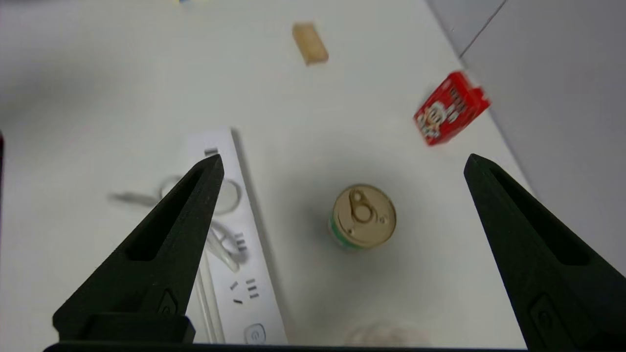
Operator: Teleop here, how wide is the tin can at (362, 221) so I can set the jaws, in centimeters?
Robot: approx. 6.8 centimeters
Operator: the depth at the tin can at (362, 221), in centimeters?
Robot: approx. 31.6 centimeters
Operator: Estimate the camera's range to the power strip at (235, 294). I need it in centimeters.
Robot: approx. 26.9 centimeters
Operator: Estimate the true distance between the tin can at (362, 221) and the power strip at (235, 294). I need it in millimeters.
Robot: approx. 135 millimeters
